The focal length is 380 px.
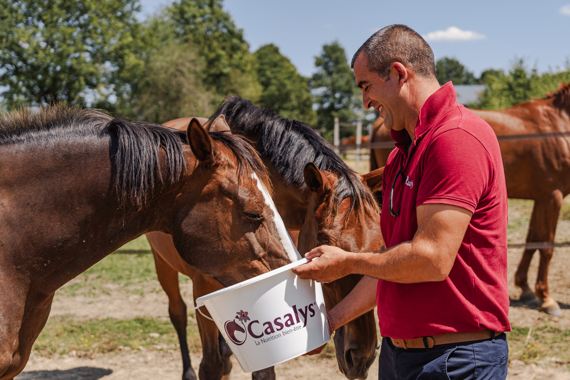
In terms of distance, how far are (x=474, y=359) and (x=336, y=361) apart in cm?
246

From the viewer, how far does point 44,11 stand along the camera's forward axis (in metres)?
19.0

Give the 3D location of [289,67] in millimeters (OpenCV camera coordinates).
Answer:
(619, -15179, 47594)

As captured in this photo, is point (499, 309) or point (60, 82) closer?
point (499, 309)

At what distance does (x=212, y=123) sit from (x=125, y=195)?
1.05 meters

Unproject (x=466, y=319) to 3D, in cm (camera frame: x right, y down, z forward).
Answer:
(56, 40, 118)

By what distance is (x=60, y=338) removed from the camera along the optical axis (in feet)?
12.5

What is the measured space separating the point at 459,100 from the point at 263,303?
56.9m

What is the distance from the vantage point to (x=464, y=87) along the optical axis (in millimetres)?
54312

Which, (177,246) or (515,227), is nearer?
(177,246)

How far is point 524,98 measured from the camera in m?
18.6

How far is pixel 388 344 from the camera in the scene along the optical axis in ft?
4.80

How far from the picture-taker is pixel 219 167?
150 centimetres

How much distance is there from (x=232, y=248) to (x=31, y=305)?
787 mm

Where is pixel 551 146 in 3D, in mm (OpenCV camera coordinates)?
(3135, -511, 4520)

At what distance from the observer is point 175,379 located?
3244mm

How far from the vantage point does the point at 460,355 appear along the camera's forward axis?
1.19 m

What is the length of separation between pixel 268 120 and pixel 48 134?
1.38 metres

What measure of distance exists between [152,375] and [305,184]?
7.49 feet

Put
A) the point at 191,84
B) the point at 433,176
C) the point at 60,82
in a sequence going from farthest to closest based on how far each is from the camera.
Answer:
1. the point at 191,84
2. the point at 60,82
3. the point at 433,176

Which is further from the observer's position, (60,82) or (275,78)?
(275,78)

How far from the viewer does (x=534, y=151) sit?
15.1ft

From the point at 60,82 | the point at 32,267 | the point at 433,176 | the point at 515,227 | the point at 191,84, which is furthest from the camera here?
the point at 191,84
